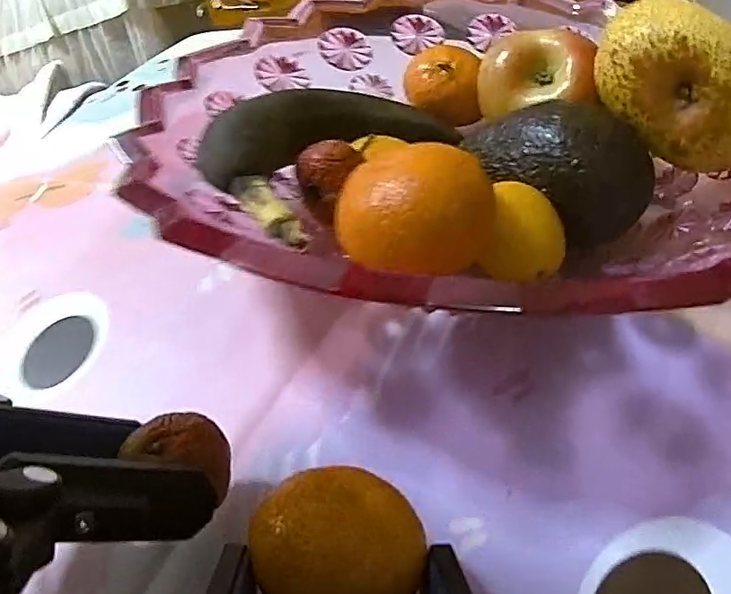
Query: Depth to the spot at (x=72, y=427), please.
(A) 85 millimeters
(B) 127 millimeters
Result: B
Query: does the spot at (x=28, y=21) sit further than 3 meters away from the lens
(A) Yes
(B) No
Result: B
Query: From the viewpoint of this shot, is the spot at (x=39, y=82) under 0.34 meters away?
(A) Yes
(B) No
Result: B
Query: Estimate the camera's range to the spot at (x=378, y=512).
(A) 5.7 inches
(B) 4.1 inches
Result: B
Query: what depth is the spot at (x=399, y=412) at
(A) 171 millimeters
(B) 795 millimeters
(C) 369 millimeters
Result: A
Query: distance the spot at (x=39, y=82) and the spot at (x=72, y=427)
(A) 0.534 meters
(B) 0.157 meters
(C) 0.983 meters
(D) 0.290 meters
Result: C
